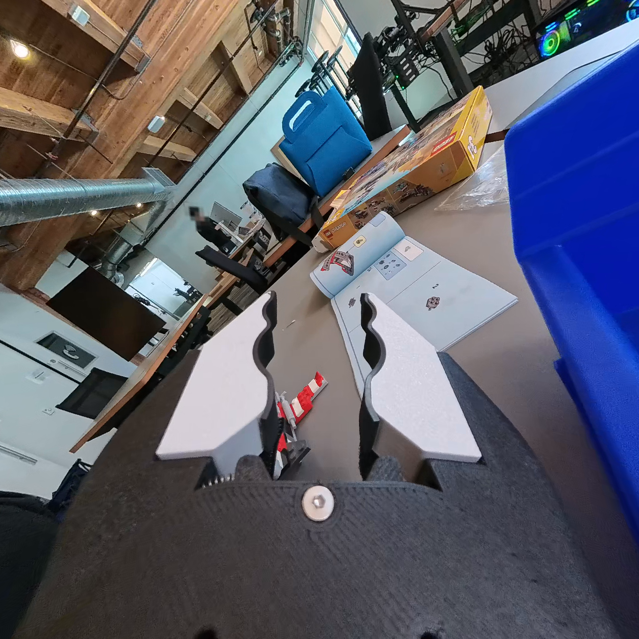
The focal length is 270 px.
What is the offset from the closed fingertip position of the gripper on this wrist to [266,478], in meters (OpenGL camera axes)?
(-0.010, -0.049, 0.095)

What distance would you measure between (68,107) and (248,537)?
5555 mm

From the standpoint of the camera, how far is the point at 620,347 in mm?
79

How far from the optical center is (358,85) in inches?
53.88

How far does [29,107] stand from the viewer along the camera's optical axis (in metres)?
2.884

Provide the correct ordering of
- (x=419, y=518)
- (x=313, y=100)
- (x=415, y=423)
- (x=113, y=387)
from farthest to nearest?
(x=113, y=387), (x=313, y=100), (x=415, y=423), (x=419, y=518)

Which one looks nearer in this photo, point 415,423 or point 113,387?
point 415,423

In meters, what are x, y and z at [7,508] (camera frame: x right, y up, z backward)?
(-0.290, -0.175, -0.249)

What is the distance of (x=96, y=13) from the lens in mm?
2580

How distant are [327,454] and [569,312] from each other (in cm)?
16.6

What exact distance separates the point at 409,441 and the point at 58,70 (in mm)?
5111

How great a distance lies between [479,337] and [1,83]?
15.771ft

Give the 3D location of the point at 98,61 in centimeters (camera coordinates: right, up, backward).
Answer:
(-274.5, 320.3, -332.2)

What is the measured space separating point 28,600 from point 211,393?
0.963 feet

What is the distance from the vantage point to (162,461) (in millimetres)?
60

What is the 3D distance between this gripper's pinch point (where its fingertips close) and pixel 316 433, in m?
0.127

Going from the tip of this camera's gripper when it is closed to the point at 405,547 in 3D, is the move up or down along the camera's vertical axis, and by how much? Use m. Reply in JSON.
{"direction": "down", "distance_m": 0.053}

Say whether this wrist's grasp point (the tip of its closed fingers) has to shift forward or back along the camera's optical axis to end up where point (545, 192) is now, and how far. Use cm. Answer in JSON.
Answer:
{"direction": "back", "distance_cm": 4.6}

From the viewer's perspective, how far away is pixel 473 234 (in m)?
0.249

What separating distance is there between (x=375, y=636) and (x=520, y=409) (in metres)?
0.130

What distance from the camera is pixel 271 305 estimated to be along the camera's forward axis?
124 millimetres

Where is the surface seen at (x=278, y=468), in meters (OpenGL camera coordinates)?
(-0.026, -0.094, -0.169)

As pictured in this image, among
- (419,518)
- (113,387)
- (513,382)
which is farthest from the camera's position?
(113,387)

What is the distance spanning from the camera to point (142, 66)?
3.498 metres

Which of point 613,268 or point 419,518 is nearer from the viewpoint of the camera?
point 419,518

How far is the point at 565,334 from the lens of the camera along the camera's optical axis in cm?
9.1

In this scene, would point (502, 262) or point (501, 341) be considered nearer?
point (501, 341)
